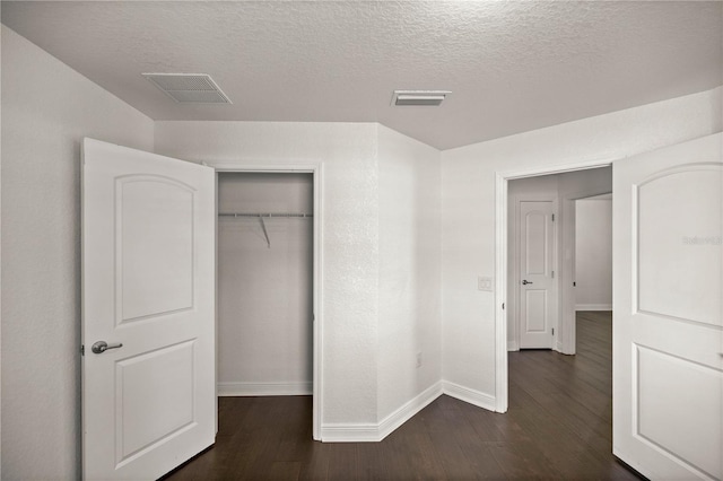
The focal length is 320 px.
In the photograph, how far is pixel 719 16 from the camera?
132 centimetres

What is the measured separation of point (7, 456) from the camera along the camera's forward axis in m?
1.46

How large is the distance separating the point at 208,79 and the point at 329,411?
2.40 m

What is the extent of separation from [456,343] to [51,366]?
2946mm

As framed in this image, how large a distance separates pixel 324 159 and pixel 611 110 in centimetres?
207

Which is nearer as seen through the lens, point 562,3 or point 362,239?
point 562,3

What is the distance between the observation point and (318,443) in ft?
7.89

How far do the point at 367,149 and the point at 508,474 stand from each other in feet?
7.94

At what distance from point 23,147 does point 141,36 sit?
0.78 metres

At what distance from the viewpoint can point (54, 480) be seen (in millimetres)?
1666

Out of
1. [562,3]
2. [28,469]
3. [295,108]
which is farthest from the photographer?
[295,108]

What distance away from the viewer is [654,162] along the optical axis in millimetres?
2021

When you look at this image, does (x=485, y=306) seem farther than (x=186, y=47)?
Yes

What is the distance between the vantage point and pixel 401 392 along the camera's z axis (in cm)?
271

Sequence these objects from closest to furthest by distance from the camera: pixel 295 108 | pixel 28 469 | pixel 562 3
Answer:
1. pixel 562 3
2. pixel 28 469
3. pixel 295 108

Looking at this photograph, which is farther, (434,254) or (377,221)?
(434,254)

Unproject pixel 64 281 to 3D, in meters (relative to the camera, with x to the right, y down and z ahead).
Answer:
(-1.59, 0.22, 1.73)

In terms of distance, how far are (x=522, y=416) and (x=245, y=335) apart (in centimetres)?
265

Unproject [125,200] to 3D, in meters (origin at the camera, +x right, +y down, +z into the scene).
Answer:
(-1.37, -0.23, 1.88)

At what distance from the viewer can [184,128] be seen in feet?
8.25

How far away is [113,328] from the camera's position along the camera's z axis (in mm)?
1823

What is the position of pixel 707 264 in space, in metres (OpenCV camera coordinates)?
(1.91, 0.13, 1.78)

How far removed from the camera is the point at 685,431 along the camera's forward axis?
1853mm
